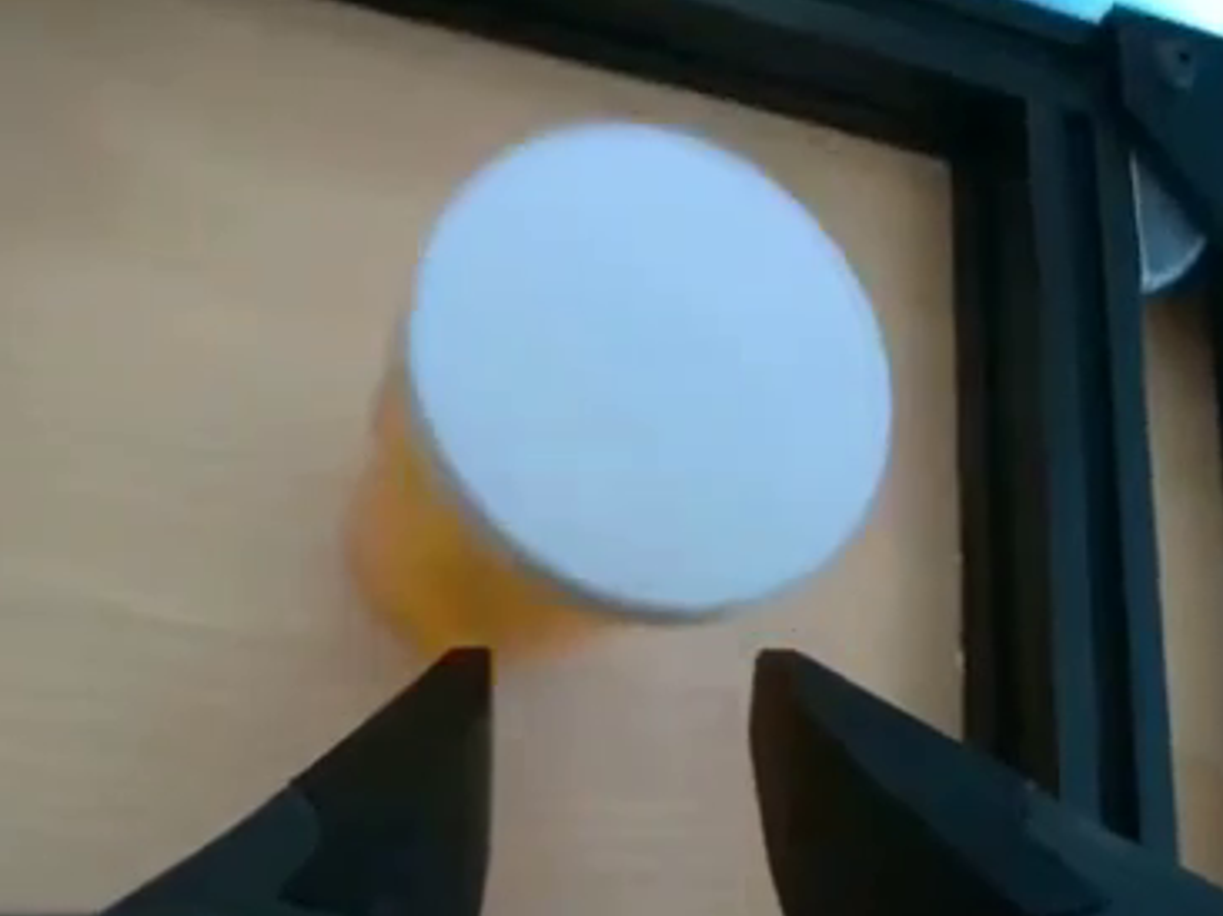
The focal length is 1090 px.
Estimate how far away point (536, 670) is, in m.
0.152
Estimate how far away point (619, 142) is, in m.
0.097
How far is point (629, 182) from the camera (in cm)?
9.6
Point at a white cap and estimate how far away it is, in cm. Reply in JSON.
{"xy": [646, 366], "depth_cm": 9.2}
